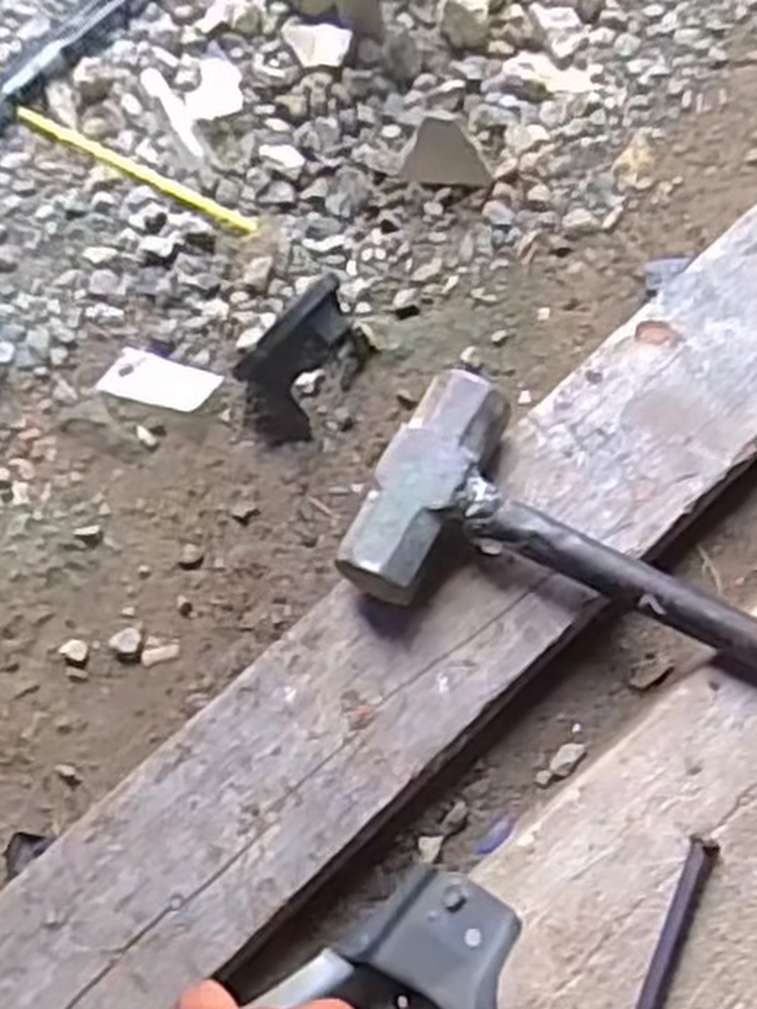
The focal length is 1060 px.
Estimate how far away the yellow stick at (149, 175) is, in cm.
96.5
